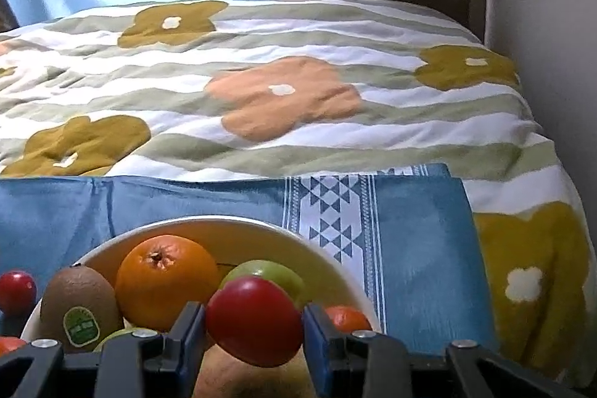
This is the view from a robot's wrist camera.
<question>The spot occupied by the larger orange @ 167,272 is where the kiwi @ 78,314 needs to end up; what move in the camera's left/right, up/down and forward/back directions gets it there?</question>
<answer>2 inches to the right; 1 inch up; 0 inches forward</answer>
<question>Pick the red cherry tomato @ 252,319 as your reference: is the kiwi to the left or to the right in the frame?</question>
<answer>left</answer>
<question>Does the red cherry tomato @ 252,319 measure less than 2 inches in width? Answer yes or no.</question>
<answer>yes</answer>
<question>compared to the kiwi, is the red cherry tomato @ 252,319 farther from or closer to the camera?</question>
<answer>closer</answer>
